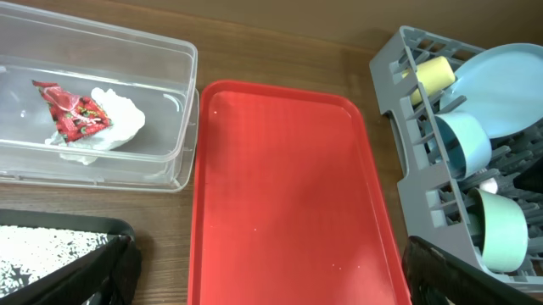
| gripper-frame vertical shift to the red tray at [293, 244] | 0.211 m down |
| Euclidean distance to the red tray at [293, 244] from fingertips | 0.304 m |
